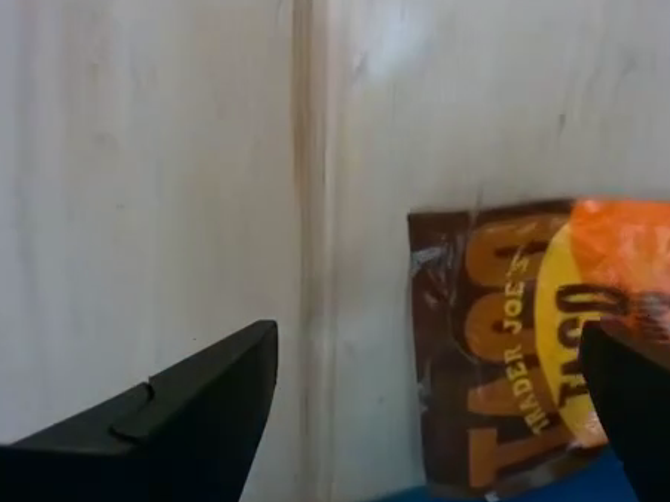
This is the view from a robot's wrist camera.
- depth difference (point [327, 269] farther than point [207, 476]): 37 mm
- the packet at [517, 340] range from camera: 115 mm
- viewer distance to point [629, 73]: 105 mm
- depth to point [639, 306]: 110 mm
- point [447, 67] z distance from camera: 101 mm
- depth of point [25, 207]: 103 mm
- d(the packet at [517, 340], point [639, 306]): 31 mm
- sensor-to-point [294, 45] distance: 97 mm
